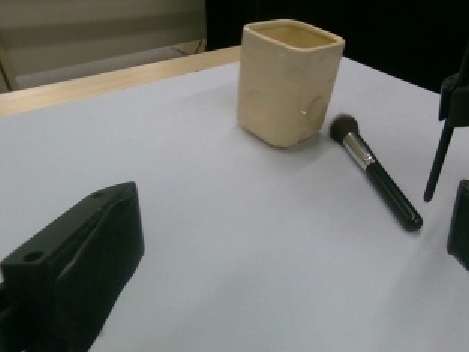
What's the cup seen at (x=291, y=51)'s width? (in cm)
9 centimeters
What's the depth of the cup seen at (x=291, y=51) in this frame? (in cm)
28 centimeters
